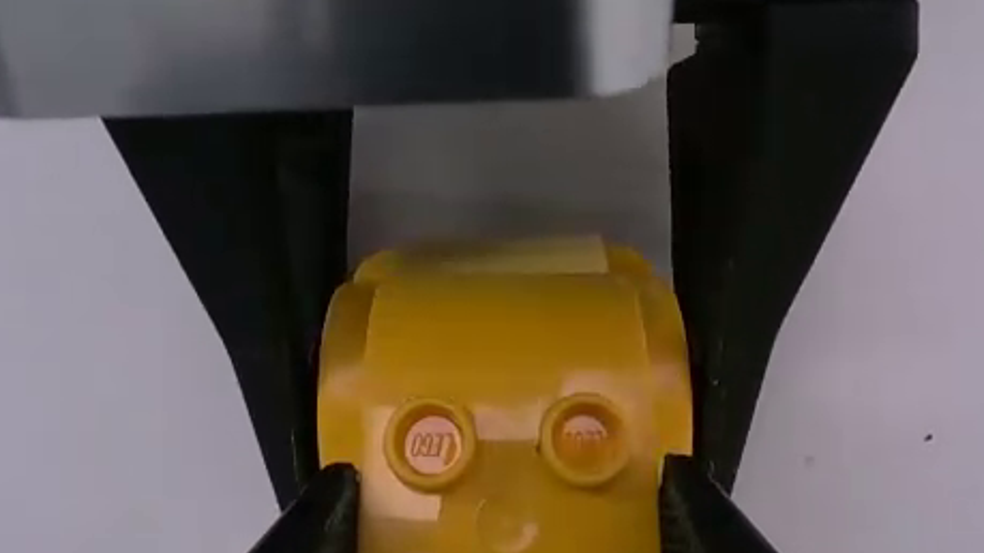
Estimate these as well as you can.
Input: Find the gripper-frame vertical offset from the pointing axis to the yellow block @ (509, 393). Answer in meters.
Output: 0.014 metres up
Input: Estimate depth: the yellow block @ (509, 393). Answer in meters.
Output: about 0.091 metres
